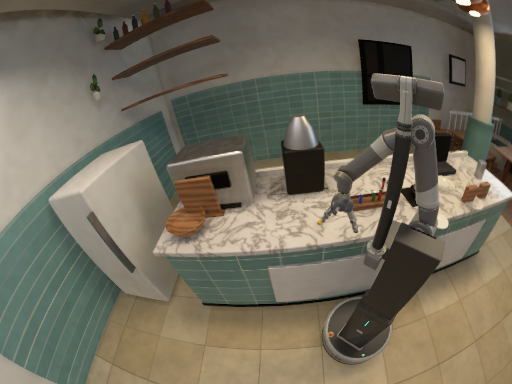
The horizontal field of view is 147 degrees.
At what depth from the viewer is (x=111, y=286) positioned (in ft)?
6.424

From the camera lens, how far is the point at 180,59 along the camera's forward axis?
11.037 feet

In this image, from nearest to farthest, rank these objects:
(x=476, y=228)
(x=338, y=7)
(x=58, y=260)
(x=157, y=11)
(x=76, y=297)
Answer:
(x=476, y=228), (x=58, y=260), (x=76, y=297), (x=157, y=11), (x=338, y=7)

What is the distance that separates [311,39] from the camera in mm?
3035

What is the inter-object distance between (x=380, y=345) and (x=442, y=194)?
4.459 ft

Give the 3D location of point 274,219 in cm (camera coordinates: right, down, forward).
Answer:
(13.4, 19.9, 142.8)

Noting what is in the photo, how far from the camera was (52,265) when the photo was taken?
1.180 meters

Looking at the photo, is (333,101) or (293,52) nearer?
(293,52)

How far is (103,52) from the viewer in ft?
6.261

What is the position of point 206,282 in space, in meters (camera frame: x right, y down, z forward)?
(-0.432, 0.790, 1.585)

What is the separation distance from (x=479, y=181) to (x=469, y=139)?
146.6 cm

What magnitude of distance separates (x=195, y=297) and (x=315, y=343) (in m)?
1.376

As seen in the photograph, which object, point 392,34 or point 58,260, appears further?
point 392,34

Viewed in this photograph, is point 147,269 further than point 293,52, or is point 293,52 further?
point 293,52

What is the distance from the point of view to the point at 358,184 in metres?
1.576

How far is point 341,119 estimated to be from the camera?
12.743ft

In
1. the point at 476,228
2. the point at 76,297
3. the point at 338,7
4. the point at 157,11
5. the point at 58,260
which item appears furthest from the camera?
the point at 338,7

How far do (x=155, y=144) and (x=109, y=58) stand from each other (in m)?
1.895

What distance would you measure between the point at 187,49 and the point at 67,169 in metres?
2.207

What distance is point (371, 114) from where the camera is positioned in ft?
12.227

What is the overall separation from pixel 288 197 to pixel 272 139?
292.3 centimetres

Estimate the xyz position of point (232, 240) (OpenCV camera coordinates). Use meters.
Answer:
(-0.160, 0.331, 1.327)

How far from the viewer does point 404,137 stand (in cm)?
42.7
